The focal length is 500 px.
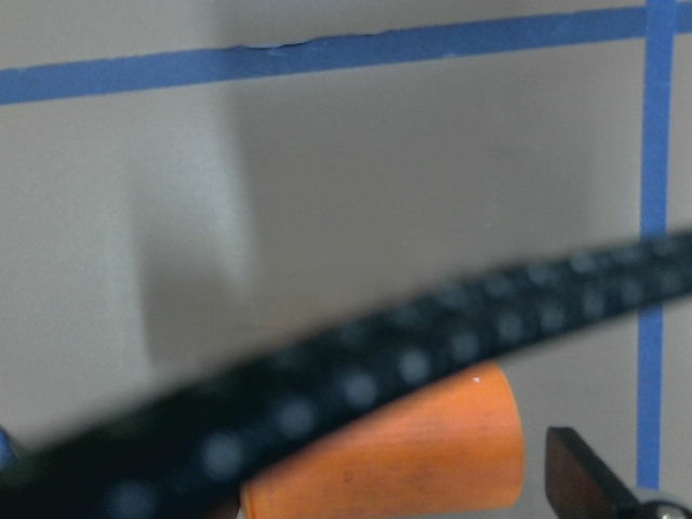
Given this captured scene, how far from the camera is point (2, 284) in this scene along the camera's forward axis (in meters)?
0.163

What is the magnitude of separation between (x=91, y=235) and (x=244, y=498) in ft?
0.312

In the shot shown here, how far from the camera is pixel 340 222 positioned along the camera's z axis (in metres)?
0.169

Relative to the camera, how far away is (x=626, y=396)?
194mm

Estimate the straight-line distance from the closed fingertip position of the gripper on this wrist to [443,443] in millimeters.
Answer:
24

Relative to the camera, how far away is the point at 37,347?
0.168m

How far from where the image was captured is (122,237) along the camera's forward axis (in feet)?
0.536

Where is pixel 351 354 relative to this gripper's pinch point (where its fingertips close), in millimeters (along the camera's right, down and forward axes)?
(-11, -27, 7)

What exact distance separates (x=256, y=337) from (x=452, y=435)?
7.3 cm

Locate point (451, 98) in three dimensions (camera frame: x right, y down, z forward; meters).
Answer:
(0.034, -0.053, 0.164)

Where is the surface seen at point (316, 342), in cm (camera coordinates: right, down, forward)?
(-1.2, 2.8, 17.7)

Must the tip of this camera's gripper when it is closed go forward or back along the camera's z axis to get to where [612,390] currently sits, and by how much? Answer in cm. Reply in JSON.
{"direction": "forward", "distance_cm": 3.3}

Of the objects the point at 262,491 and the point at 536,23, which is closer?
the point at 262,491

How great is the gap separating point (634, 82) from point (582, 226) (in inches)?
2.00

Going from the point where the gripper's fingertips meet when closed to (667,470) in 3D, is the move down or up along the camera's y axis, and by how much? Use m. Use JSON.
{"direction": "down", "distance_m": 0.028}

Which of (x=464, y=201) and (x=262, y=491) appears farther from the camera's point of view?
(x=464, y=201)

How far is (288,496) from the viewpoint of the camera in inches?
5.42

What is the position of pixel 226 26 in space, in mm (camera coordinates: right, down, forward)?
(-37, -72, 153)

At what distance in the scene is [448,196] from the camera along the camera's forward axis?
171mm

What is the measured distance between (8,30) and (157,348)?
10.7 cm

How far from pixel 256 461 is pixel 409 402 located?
4.7cm

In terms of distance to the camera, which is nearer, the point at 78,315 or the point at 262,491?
the point at 262,491

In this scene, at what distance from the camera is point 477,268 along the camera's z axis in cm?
17.7

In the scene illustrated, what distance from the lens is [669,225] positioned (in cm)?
18.1

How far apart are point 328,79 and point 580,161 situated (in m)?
0.090
